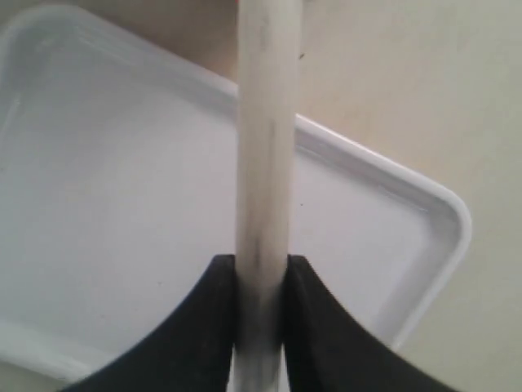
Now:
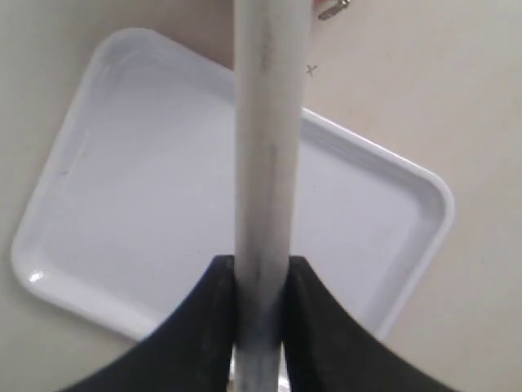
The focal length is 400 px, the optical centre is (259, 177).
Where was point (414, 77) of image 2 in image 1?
[430, 68]
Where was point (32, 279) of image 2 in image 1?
out of view
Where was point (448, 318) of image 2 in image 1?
[454, 349]
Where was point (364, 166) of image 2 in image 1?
[363, 180]
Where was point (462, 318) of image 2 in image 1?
[471, 348]
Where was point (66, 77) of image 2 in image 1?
out of view
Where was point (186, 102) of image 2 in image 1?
[133, 102]
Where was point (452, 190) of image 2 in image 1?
[468, 207]
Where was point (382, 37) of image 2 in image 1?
[390, 15]
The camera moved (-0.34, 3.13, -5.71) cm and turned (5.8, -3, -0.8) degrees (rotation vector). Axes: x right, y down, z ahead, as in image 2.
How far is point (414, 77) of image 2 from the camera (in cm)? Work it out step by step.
Same point in image 1: (430, 68)
Lens distortion: small
With the camera's turn undone = (430, 68) rotated by (-5.8, 3, 0.8) degrees = (453, 111)
Shift in x = 453 - 414 = 39 px
Pixels from centre = 453 - 259 = 194 px
Depth = (focal length * move right - pixels from centre * move ahead) / shift = (400 * (-0.34) - 194 * (-5.71)) / 39 = (-136 - (-1107.74)) / 39 = 971.74 / 39 = 24.9 cm
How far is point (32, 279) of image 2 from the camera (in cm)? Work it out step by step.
Same point in image 1: out of view, so can't triangulate
Depth ≈ 27.8 cm
